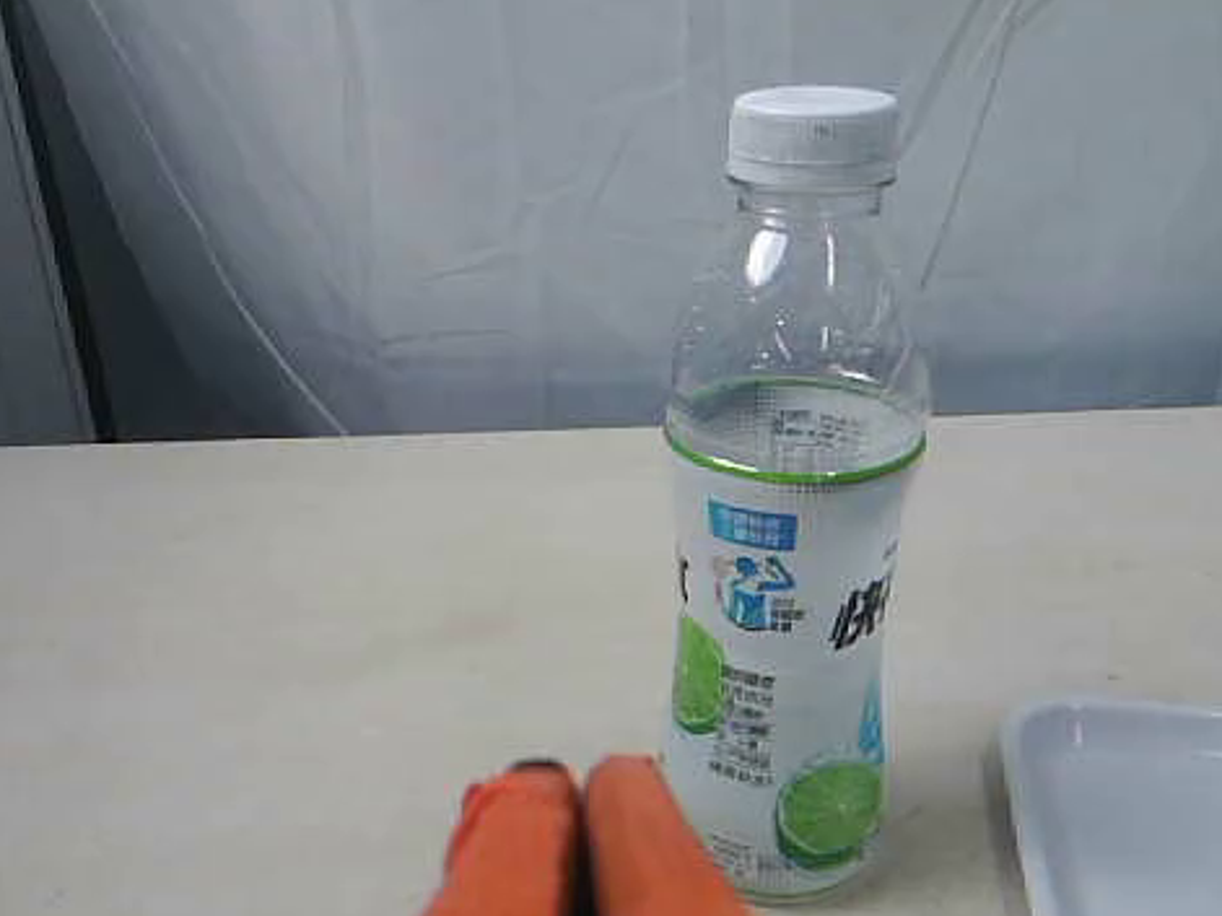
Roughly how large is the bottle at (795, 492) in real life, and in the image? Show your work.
Physical span: about 23.3 cm
Edge pixels: (795, 86), (795, 899)
Span in pixels = 899 - 86 = 813 px
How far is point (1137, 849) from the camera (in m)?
0.406
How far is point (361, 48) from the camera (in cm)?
71.0
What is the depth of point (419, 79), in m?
0.716
